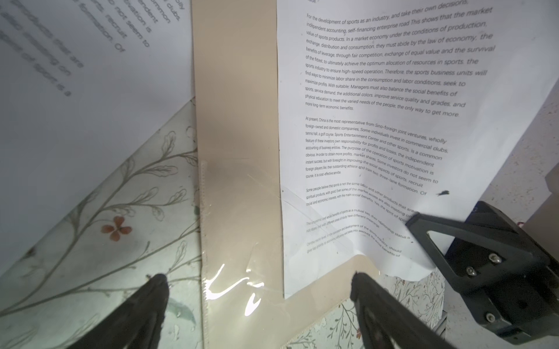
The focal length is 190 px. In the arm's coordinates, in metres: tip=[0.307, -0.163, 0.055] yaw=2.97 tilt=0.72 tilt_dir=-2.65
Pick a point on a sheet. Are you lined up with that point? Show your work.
Sheet: at (414, 87)
Going straight down, the gripper lands at: (218, 248)
Offset right in the picture ≈ 0.145 m
Offset up in the picture ≈ 0.113 m
Picture right, in the arm's axes = (cos(yaw), sin(yaw)) = (cos(2.97), sin(2.97)) = (-0.985, 0.171)
Picture up, in the arm's axes = (-sin(yaw), cos(yaw)) = (-0.171, -0.985)
Move = offset right · picture right + offset up · picture up = 0.145 · (-0.985, 0.171) + 0.113 · (-0.171, -0.985) = (-0.162, -0.087) m
Goal = tip + move = (0.307, -0.163) + (-0.162, -0.087) = (0.145, -0.250) m
Distance to move = √((-0.162)² + (-0.087)²) = 0.184 m
Lined up (within 0.02 m)? 0.184 ≥ 0.02, so no
